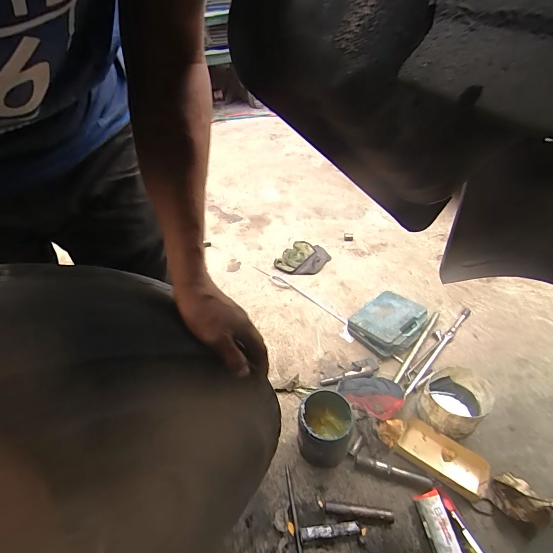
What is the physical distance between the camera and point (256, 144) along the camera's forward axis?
2245mm

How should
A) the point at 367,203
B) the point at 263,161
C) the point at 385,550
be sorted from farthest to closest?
the point at 263,161
the point at 367,203
the point at 385,550

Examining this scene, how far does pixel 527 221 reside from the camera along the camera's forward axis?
69.6 cm

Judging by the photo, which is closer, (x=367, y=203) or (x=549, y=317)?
(x=549, y=317)

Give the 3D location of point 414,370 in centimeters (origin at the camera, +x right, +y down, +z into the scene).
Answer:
(43.8, 29.7, 105.5)

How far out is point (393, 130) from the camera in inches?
10.82

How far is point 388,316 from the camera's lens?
1.115 metres

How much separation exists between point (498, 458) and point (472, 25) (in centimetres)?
104.2

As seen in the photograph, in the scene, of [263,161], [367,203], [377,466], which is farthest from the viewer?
[263,161]

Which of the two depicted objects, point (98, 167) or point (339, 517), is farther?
point (339, 517)

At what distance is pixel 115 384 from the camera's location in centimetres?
28.4

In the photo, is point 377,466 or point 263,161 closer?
point 377,466

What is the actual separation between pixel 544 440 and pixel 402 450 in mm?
394

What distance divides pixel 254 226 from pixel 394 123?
1366 millimetres

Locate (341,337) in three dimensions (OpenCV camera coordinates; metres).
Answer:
(0.227, 0.215, 1.162)

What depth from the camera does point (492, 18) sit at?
16.9 centimetres

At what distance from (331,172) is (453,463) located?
5.179 ft

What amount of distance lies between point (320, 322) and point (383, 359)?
0.813ft

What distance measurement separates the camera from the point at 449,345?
1.139 metres

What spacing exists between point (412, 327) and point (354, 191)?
0.987m

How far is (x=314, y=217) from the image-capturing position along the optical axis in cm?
168.1

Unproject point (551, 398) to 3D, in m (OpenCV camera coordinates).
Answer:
(0.816, 0.363, 0.986)

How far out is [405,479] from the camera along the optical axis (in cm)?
83.3
